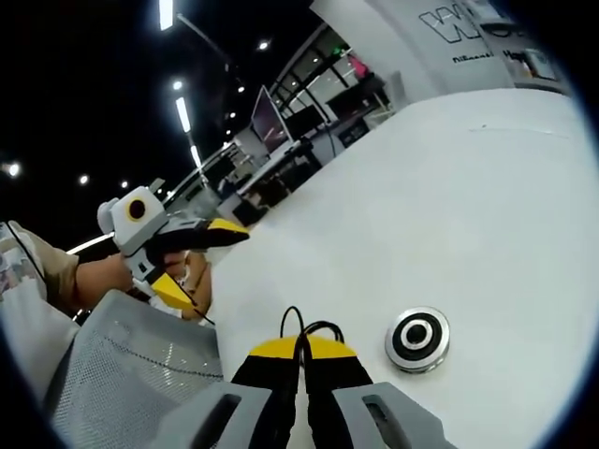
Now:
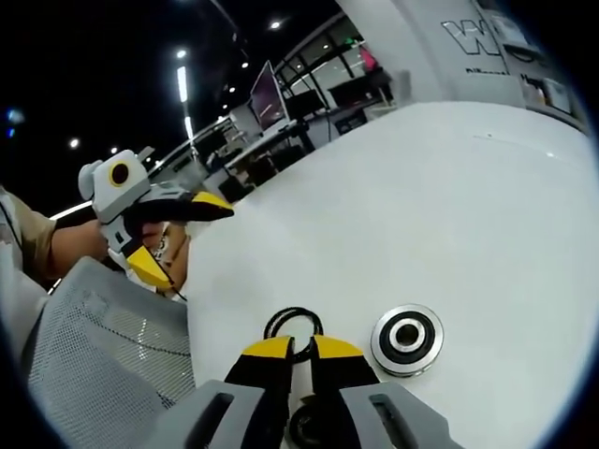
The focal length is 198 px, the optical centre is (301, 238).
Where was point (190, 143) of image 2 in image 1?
[199, 171]
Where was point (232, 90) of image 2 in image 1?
[233, 115]
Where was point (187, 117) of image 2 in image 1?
[193, 146]
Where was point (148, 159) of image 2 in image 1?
[159, 190]
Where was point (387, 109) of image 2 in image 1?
[385, 115]
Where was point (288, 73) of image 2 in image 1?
[284, 92]
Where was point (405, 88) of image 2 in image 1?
[399, 90]
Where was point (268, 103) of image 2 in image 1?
[270, 126]
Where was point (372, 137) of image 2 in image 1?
[374, 145]
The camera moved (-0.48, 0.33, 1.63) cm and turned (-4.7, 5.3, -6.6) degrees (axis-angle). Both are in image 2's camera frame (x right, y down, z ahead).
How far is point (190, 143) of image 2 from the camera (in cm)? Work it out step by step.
Same point in image 1: (199, 171)
Lens distortion: too large to triangulate
Estimated depth ~ 358.5 cm
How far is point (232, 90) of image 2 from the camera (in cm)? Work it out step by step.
Same point in image 1: (233, 115)
Lens distortion: too large to triangulate
Estimated depth ~ 313.8 cm
